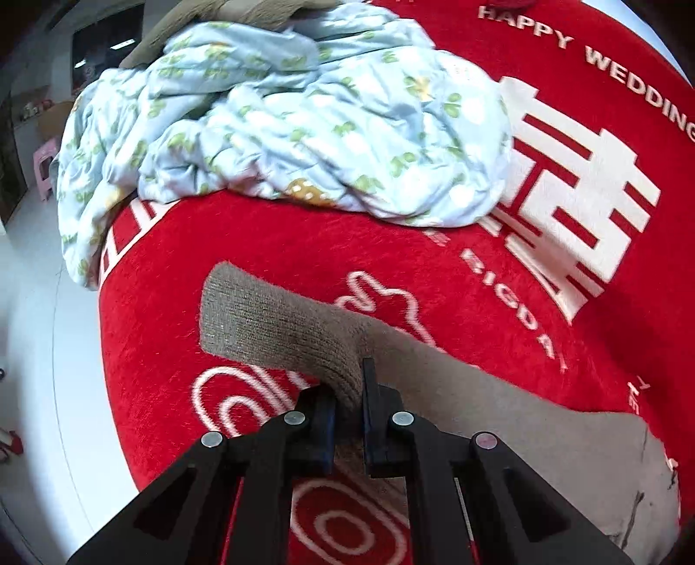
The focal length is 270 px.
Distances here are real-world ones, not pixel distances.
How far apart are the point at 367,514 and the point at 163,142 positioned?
0.350 m

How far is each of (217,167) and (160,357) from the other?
0.564 feet

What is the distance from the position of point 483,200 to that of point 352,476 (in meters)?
0.307

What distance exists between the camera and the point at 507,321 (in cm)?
23.0

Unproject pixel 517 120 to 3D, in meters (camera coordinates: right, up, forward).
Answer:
(0.251, 0.263, 0.277)

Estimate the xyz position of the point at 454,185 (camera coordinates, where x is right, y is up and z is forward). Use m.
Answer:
(0.113, 0.121, 0.258)

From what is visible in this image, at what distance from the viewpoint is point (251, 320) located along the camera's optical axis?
92 millimetres

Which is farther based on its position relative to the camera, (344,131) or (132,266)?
(344,131)

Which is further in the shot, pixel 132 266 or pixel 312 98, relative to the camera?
pixel 312 98

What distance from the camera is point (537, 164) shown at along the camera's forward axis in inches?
10.90

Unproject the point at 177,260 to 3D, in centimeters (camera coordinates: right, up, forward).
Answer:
(-14.5, 3.0, 19.1)

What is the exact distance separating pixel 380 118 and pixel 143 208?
29.2 cm

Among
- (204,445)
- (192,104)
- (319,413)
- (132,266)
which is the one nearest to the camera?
(204,445)

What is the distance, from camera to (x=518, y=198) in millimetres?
309

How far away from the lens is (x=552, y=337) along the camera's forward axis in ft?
0.821

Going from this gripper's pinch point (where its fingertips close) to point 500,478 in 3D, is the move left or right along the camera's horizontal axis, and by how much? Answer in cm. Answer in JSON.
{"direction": "right", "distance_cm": 3.9}

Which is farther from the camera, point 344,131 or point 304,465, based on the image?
point 344,131

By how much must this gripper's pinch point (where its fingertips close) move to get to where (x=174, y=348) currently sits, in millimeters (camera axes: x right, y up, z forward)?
(-115, 1, 16)

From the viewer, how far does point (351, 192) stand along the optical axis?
0.798 feet

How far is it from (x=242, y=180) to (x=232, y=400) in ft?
0.619

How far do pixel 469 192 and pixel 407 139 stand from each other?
3.53 inches

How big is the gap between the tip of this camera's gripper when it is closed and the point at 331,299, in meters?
0.069

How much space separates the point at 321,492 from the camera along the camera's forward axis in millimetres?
114

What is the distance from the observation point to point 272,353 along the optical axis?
95mm

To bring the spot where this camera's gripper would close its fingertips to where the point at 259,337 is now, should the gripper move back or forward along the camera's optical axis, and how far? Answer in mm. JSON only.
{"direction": "back", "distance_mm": 38}

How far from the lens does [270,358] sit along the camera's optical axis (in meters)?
0.095

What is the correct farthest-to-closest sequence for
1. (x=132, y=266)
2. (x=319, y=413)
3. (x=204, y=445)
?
(x=132, y=266) → (x=319, y=413) → (x=204, y=445)
